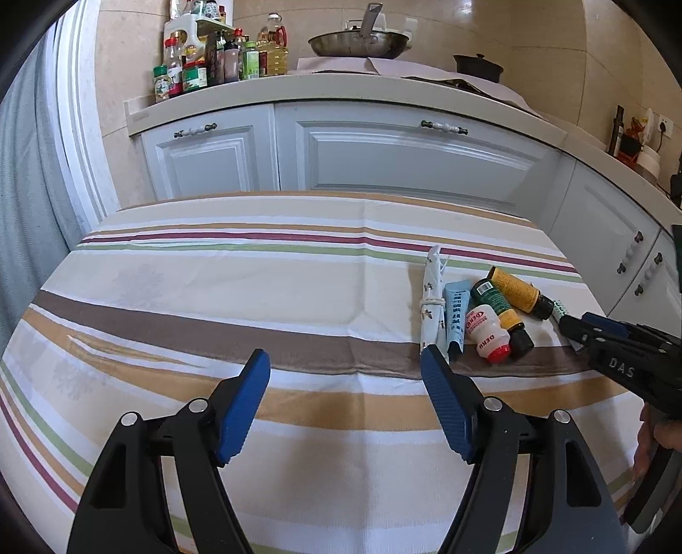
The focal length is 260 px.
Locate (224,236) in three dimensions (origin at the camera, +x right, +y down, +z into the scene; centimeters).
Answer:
(-13.1, -5.4, 26.2)

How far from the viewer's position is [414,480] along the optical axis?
107 millimetres

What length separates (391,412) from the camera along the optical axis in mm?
138

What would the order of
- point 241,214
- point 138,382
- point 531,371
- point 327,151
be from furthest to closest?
point 327,151
point 241,214
point 531,371
point 138,382

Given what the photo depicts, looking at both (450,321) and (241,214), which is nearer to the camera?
(450,321)

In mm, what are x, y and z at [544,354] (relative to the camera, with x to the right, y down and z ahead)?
(163, 56, 162)

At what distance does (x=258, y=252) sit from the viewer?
0.795 feet

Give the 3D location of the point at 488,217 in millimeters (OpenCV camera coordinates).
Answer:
(207, -98, 327)

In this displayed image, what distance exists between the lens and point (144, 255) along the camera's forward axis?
237mm

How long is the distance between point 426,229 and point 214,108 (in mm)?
545

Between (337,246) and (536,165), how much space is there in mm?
702

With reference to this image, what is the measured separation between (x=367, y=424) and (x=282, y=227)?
0.218m

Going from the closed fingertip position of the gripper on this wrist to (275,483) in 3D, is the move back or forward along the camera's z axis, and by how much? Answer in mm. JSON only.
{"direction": "back", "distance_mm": 27}

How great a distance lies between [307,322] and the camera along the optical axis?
0.603 ft

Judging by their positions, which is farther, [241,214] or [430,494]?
[241,214]

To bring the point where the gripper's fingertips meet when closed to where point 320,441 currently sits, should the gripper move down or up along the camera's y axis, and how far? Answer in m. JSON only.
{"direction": "down", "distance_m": 0.049}

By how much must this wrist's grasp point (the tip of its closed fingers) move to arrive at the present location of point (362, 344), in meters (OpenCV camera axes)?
(0.012, 0.004, 0.042)

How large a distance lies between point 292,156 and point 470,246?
1.580 ft

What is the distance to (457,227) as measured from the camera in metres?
0.295

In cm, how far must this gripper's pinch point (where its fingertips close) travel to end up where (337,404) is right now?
3.5

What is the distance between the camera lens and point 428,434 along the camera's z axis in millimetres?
127

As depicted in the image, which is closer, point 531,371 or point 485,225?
point 531,371

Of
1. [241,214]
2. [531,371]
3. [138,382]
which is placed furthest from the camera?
[241,214]

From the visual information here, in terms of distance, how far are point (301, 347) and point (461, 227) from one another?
0.803 ft

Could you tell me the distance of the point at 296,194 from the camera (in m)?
0.339

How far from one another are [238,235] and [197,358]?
0.152m

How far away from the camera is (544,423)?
2.41 inches
